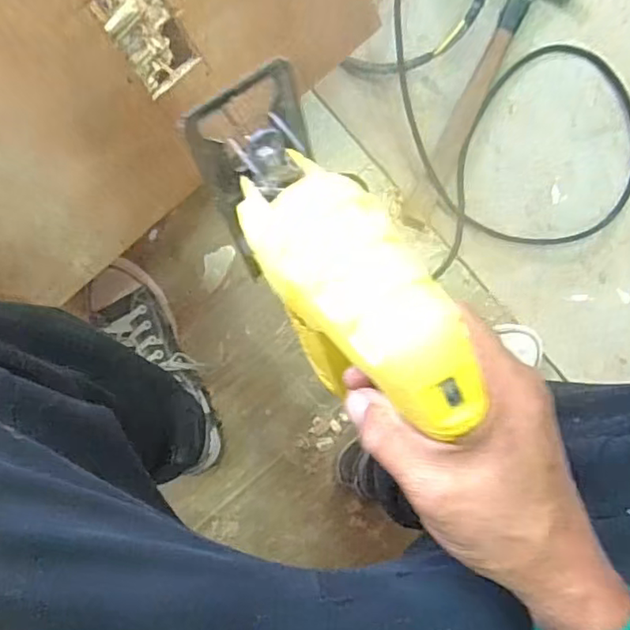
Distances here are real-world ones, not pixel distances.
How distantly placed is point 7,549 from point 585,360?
67.9 centimetres

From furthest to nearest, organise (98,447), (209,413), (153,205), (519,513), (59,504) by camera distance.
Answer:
(209,413)
(153,205)
(98,447)
(59,504)
(519,513)

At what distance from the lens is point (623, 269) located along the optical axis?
75.8 centimetres

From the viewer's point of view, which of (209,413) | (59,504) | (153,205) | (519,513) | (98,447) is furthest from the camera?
(209,413)

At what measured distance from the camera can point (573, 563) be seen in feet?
0.89

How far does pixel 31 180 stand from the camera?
1.436 feet

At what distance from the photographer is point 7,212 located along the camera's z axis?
0.44 metres

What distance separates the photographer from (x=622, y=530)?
35.5cm

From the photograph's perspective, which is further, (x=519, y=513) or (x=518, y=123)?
(x=518, y=123)

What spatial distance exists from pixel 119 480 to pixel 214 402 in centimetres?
34.3

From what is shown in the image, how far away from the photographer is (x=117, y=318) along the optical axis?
71.0 centimetres

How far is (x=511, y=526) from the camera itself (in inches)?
10.33

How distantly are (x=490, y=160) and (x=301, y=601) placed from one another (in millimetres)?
592

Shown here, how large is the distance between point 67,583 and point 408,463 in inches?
8.10

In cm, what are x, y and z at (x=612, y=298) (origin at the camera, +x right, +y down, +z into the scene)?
(35.7, -1.7, 76.1)

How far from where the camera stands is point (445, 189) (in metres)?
0.75

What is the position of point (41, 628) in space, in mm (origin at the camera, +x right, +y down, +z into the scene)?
(-155, 177, 309)

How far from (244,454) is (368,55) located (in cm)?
51.9

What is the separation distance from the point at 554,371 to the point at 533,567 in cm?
52.5

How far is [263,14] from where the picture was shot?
1.509 ft

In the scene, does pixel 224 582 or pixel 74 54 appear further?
pixel 74 54

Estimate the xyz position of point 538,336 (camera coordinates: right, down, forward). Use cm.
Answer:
(26.5, 2.9, 74.0)

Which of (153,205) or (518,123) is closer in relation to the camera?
(153,205)
